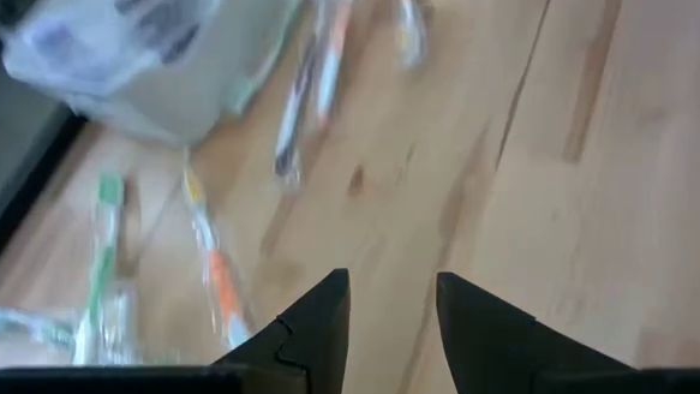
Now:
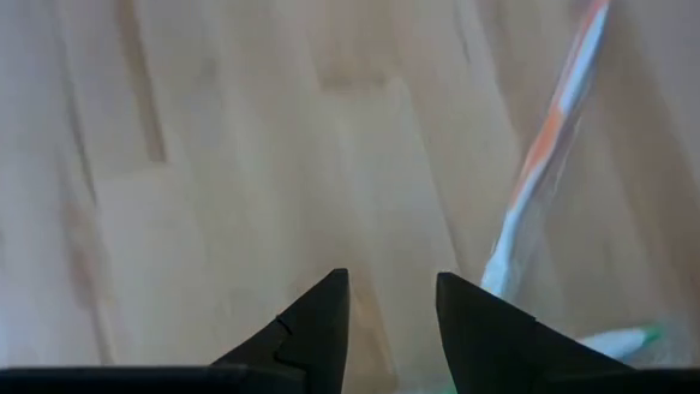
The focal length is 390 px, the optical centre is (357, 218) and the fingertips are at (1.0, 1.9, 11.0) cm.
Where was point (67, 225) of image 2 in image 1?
[466, 171]
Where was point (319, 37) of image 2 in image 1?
out of view
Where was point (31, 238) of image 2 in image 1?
[433, 166]
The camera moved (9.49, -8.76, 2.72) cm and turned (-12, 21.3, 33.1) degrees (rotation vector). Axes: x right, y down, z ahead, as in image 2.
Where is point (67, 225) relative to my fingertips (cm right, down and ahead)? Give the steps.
Match in image 1: (466, 171)
Lens distortion: small
With the camera's turn undone = (466, 171) rotated by (12, -21.3, -33.1) degrees = (259, 77)
Disparity in x = 259 − 67 = 192 px
Pixels from centre = 259 − 357 = -98 px
Depth = (focal length × move right − pixels from centre × move ahead) / disparity = (390 × 9.49 − (-98) × 2.72) / 192 = (3701.1 − (-266.56)) / 192 = 3967.66 / 192 = 20.7 cm
Right of the camera ≈ -15.6 cm
Down from the camera ≈ 0.4 cm
Offset = (right, down, depth) − fingertips = (-15.6, 0.4, 20.7) − (1.0, 1.9, 11.0) = (-16.6, -1.5, 9.7) cm
Would closing now pinch that exact spot? no
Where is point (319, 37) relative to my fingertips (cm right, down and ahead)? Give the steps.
Match in image 1: out of view, so can't triangulate
Estimated depth ≈ 20.3 cm
Right of the camera = (x − centre x) × depth / focal length = (319 − 357) × 20.3 / 390 = -2.0 cm
Down from the camera = (y − centre y) × depth / focal length = (37 − 218) × 20.3 / 390 = -9.4 cm
Offset = (right, down, depth) − fingertips = (-2.0, -9.4, 20.3) − (1.0, 1.9, 11.0) = (-3.0, -11.3, 9.3) cm
Would closing now pinch that exact spot? no
